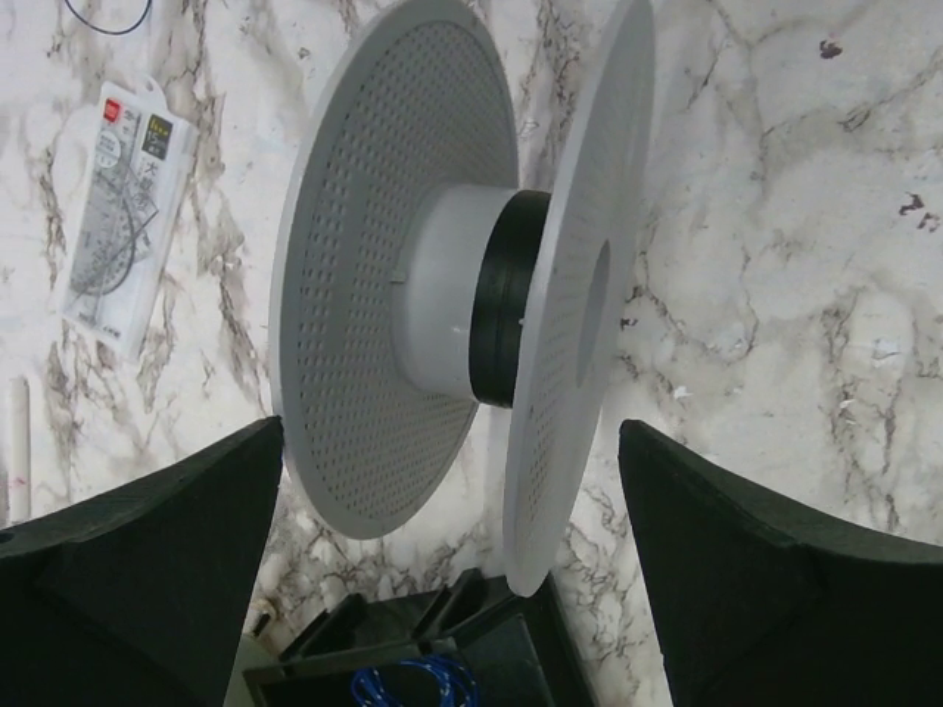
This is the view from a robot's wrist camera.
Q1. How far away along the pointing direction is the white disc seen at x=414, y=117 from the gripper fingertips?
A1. 88 millimetres

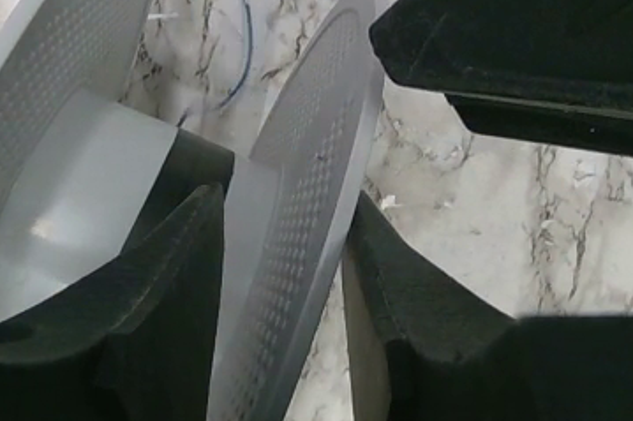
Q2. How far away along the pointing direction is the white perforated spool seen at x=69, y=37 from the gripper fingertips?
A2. 33 millimetres

